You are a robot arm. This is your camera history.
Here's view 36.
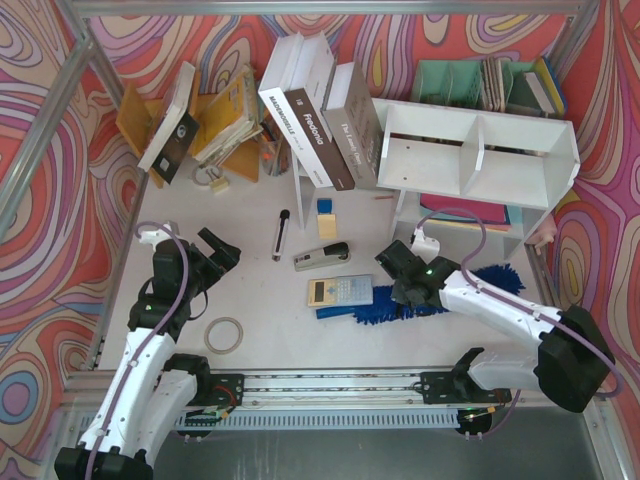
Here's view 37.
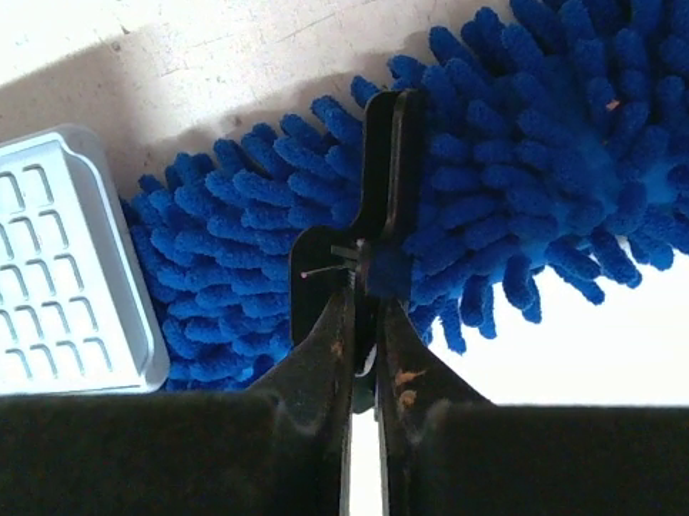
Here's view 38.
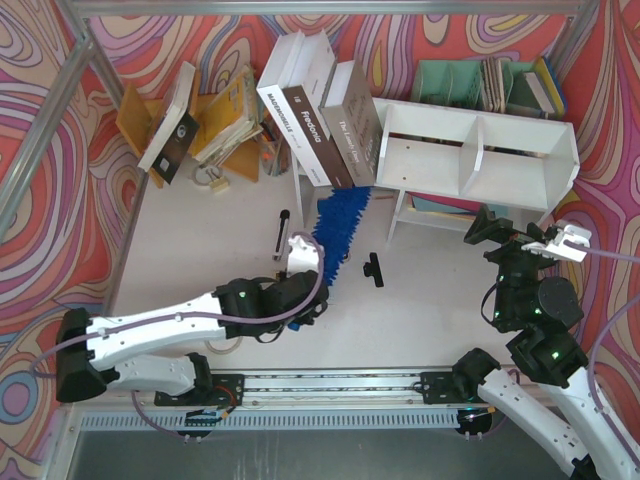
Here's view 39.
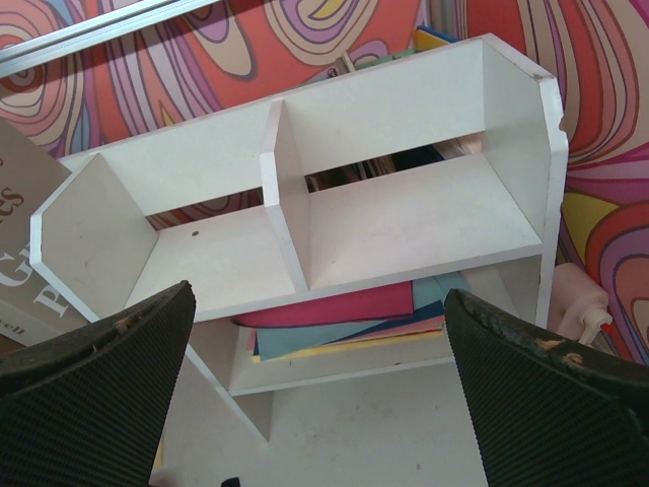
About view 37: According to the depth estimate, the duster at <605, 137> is 0.146 m from the camera.
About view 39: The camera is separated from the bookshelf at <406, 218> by 0.364 m.
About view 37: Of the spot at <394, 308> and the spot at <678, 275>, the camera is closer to the spot at <394, 308>.
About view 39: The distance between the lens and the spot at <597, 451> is 0.068 m.
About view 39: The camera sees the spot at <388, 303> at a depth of 0.423 m.
